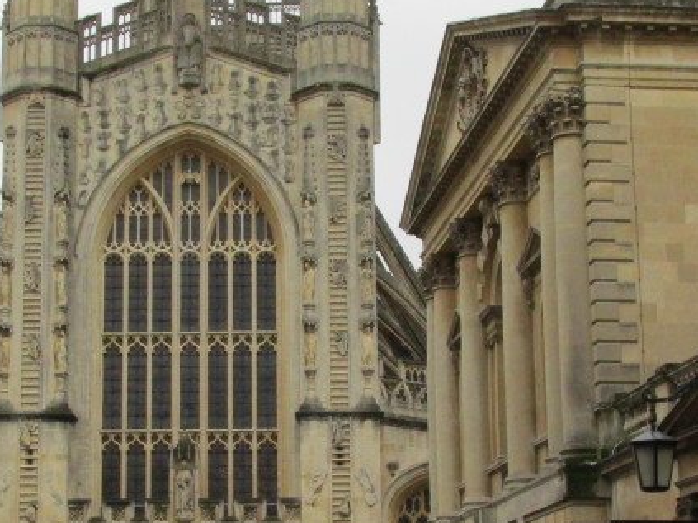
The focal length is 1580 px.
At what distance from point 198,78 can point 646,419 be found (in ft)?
97.0

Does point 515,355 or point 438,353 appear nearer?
point 515,355

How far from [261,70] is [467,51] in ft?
66.5

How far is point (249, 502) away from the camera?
148 ft

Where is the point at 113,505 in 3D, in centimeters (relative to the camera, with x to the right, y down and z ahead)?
(-681, 704, 4511)

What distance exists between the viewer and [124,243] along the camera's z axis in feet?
157

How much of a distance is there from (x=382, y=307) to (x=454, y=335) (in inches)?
677

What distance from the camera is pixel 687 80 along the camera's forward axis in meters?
24.8

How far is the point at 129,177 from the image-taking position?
47873 millimetres

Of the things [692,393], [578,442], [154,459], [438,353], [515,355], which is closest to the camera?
[692,393]

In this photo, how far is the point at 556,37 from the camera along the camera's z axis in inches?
963

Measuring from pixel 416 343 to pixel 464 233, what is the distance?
18.8m

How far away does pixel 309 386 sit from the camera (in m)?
44.8

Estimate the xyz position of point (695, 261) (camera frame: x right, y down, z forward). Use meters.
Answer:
(5.14, 0.01, 23.97)

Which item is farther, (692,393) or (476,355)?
(476,355)

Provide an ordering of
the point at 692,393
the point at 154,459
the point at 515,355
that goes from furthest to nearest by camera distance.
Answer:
the point at 154,459, the point at 515,355, the point at 692,393

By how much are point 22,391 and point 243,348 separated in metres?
6.67

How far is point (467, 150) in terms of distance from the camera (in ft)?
97.2

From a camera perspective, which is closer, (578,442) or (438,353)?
(578,442)

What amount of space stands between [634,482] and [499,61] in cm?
943

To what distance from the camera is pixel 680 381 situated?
62.5 feet

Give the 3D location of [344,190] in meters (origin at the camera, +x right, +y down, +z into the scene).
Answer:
(-0.16, -2.07, 46.66)

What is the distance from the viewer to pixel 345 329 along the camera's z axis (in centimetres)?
4545
